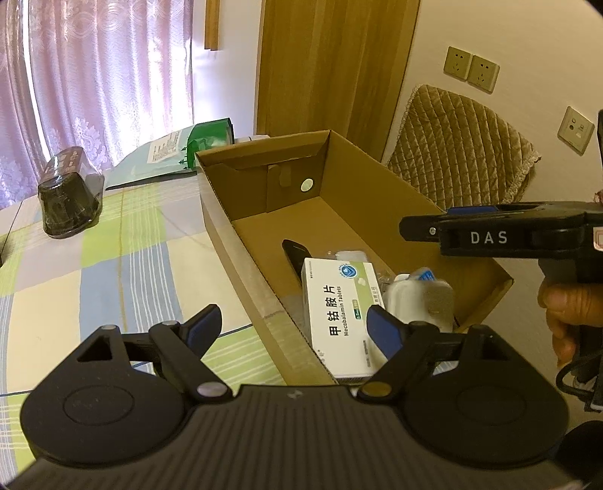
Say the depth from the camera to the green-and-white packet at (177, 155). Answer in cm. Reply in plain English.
Measured from the camera, the green-and-white packet at (177, 155) is 48.1 cm away.
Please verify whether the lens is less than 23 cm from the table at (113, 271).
No.
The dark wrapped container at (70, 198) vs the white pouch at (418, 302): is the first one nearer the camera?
No.
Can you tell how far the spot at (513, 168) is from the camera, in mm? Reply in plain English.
In this image, the depth of the spot at (513, 168) is roughly 491 mm.
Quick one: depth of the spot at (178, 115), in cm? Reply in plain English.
Relative to the camera, the spot at (178, 115) sits at a depth of 123.1 cm.
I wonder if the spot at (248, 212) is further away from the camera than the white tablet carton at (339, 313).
Yes.
